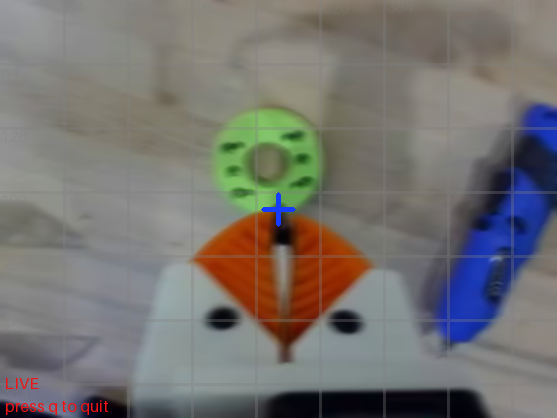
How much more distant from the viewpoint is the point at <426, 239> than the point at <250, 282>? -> The depth of the point at <426, 239> minus the depth of the point at <250, 282> comes out to 22.6 centimetres.
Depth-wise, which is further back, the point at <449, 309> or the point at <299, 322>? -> From the camera's viewpoint, the farther of the point at <449, 309> and the point at <299, 322> is the point at <449, 309>.
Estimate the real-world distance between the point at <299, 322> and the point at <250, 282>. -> A string stretched from the point at <299, 322> to the point at <250, 282> would measure 2.5 centimetres.
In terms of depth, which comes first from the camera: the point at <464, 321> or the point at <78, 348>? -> Depth-wise, of the point at <464, 321> and the point at <78, 348>, the nearer is the point at <464, 321>.
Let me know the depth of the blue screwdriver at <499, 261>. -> Relative to the camera, the blue screwdriver at <499, 261> sits at a depth of 33.8 centimetres.
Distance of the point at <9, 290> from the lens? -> From the lens, the point at <9, 290> is about 41.4 centimetres away.
